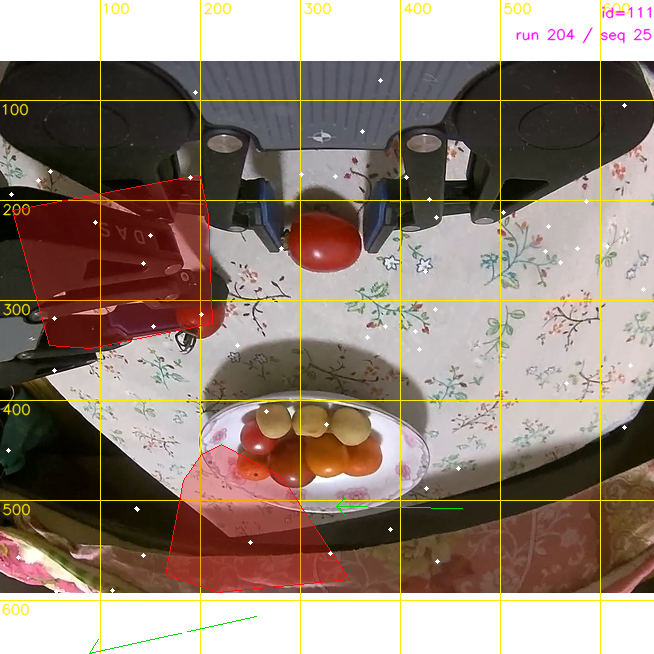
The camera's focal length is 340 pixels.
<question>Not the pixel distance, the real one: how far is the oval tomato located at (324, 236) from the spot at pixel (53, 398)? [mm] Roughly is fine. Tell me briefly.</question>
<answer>About 1140 millimeters apart.</answer>
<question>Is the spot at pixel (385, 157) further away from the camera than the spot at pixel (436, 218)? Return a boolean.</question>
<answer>True</answer>
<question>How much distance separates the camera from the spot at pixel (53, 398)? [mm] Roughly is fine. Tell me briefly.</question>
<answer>Approximately 804 millimeters.</answer>
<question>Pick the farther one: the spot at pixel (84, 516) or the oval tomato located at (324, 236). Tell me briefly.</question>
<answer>That would be the spot at pixel (84, 516).</answer>
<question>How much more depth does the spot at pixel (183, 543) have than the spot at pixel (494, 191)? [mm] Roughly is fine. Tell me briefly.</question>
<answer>by 326 millimeters</answer>
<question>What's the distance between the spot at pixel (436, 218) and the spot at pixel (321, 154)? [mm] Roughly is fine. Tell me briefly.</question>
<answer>~78 millimeters</answer>
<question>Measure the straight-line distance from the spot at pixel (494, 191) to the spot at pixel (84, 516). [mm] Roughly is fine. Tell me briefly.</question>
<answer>I'd say 834 millimeters.</answer>
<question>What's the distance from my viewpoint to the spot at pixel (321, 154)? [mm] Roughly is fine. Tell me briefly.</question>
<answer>Its depth is about 147 millimeters.</answer>
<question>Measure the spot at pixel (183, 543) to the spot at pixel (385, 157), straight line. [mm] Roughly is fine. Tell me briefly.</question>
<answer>Approximately 541 millimeters.</answer>
